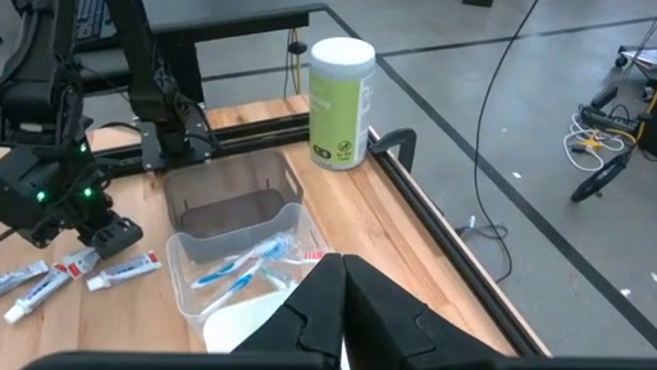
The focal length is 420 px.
Query: Report the depth value at pixel x=564, y=8.
A) 0.90 metres B) 3.28 metres C) 6.26 metres D) 1.72 metres
Result: B)
Query: Hey, which is nearer the camera, pixel x=606, y=150 or pixel x=450, y=333?
A) pixel x=450, y=333 B) pixel x=606, y=150
Result: A)
Query: the depth at pixel x=372, y=259?
A) 1.07 metres B) 2.00 metres C) 0.57 metres D) 0.31 metres
Result: C)
Query: Please tell me the depth of pixel x=3, y=7 as seen from the camera.
A) 1.74 metres B) 4.52 metres C) 7.28 metres D) 2.81 metres
Result: D)
Query: Estimate the real-world distance between pixel x=287, y=334 and pixel x=564, y=8.
A) 0.40 metres B) 1.84 metres C) 3.95 metres D) 0.86 metres
Result: C)
